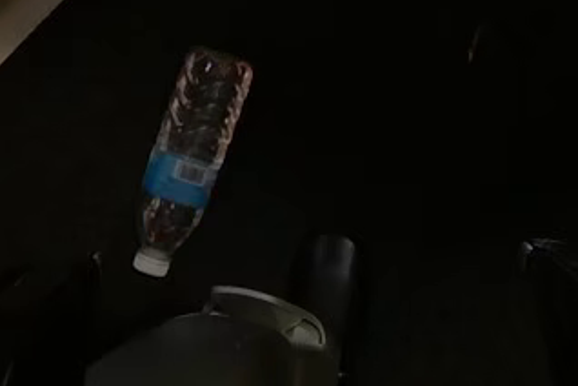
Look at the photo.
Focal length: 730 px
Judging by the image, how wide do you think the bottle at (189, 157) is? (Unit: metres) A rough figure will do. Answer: 0.06 m
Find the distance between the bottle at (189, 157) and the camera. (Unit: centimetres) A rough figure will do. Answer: 62 cm
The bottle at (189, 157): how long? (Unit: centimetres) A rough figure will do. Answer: 20 cm
